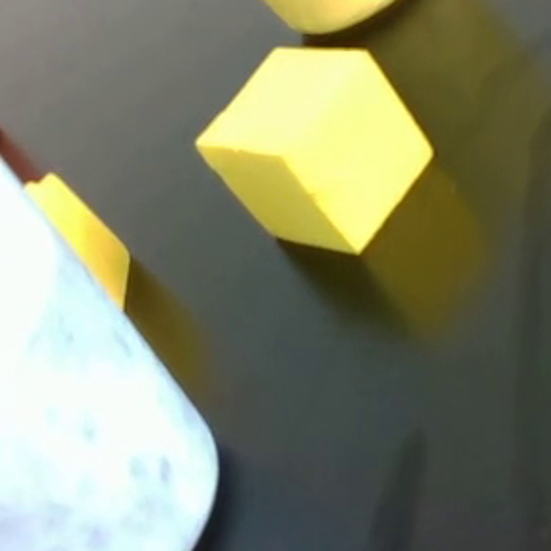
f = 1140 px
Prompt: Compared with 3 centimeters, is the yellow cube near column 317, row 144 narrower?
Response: no

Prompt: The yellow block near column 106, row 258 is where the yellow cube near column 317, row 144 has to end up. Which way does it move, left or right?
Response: left

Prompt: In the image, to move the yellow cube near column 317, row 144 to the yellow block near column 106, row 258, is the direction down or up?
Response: down

